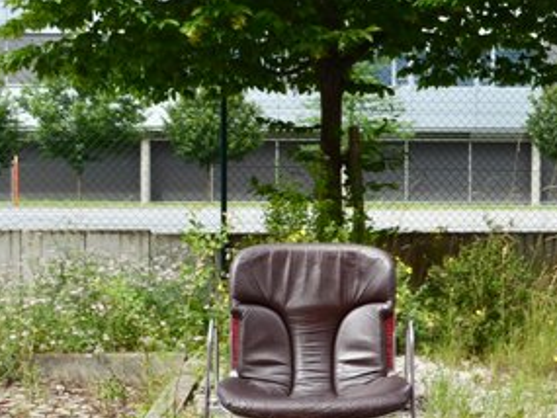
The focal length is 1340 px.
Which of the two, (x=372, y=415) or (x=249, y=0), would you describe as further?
(x=249, y=0)

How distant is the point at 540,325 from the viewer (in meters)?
9.11

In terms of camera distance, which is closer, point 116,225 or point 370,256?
point 370,256

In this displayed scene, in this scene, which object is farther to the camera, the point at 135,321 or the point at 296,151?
the point at 296,151

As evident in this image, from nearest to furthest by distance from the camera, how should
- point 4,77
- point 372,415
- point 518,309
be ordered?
point 372,415 → point 518,309 → point 4,77

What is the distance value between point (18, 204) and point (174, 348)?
5.30 metres

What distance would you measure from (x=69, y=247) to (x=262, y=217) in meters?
1.81

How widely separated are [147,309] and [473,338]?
239 centimetres

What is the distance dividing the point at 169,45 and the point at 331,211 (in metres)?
1.75

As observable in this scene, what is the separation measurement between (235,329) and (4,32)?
5.98 metres

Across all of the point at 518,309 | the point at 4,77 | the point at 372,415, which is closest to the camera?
the point at 372,415

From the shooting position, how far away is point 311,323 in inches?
219

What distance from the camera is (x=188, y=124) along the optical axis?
13.1 meters

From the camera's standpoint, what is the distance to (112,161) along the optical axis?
1328 centimetres

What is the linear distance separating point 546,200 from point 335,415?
289 inches

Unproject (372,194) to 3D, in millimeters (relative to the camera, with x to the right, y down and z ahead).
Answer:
(797, -124, 11423)

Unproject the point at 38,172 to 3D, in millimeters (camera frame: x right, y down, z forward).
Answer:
(-2431, -364, 13657)

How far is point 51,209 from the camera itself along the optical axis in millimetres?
12927

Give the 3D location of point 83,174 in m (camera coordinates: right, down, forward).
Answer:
(-1.96, -0.34, 13.53)

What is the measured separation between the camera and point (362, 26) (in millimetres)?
10259

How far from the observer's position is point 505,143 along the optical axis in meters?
13.1

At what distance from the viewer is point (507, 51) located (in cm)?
1109

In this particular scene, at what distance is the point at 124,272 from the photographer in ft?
34.6
